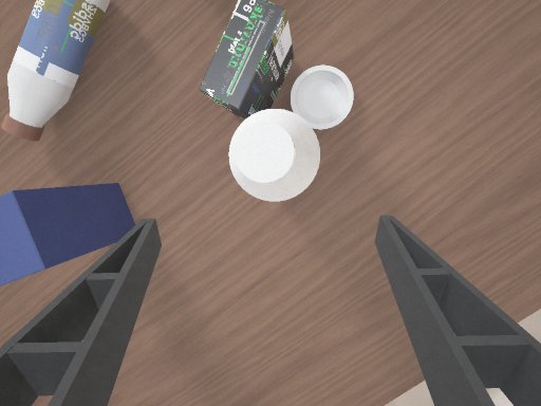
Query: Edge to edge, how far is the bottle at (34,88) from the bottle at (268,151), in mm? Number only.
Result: 174
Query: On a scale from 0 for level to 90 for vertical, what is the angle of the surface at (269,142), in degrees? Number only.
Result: 0
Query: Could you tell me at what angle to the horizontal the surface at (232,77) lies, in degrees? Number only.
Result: 0
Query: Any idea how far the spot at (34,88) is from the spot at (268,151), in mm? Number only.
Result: 243
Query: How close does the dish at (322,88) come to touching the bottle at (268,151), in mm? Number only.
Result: 6
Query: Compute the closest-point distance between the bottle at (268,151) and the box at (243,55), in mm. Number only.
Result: 8
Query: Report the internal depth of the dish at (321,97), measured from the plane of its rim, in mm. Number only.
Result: 7
